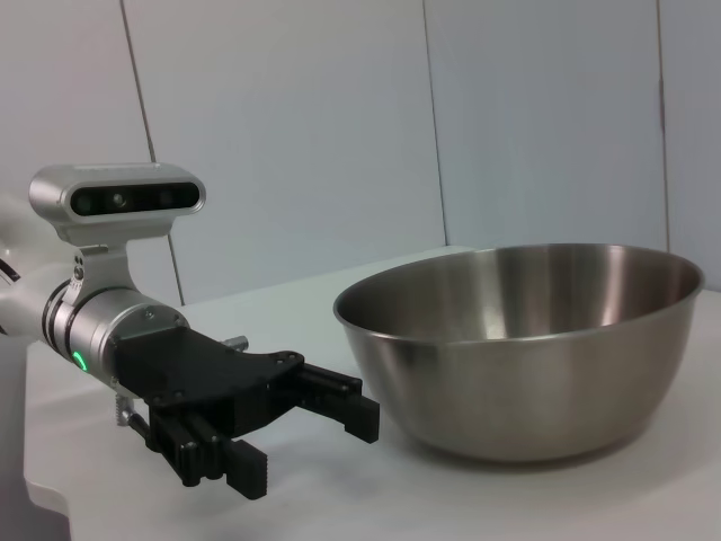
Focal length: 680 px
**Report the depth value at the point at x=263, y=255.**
94.8 cm

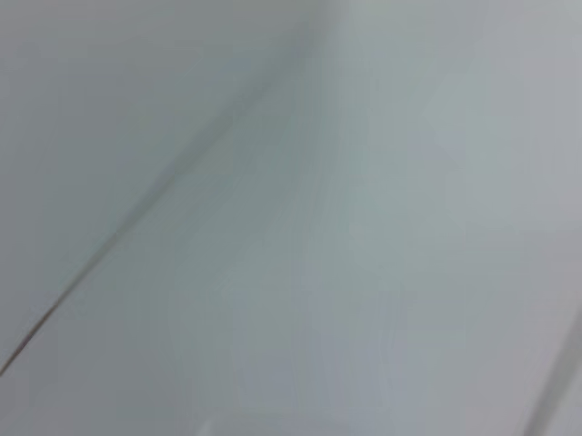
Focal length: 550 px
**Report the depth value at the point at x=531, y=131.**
61.4 cm

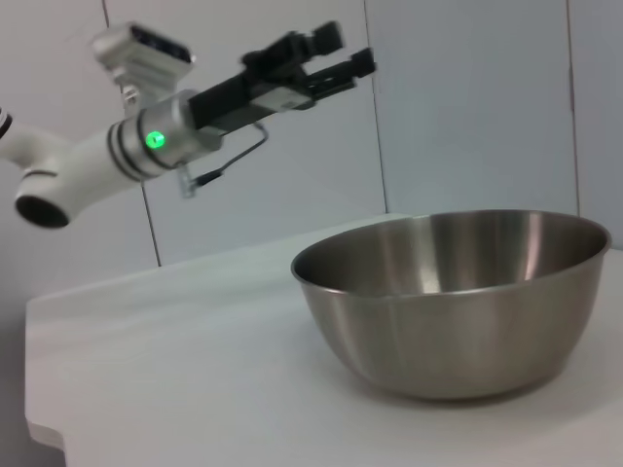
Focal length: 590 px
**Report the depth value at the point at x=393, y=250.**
51.9 cm

